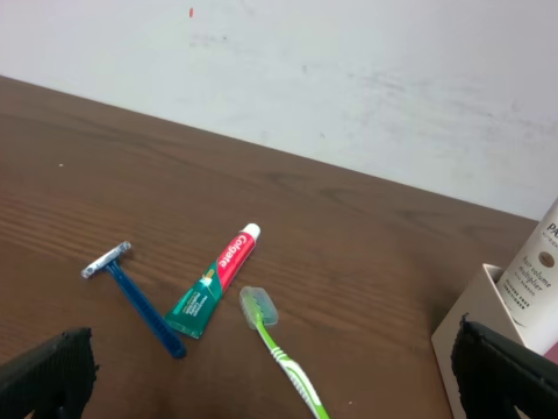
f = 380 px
Please report the distance between the fingertips and the red-and-green toothpaste tube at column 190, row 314.
21.0 centimetres
By how much should the gripper move forward to bring its tips level with the green toothbrush?
17.9 centimetres
my fingertips and the blue razor: how far apart?
26.1 centimetres
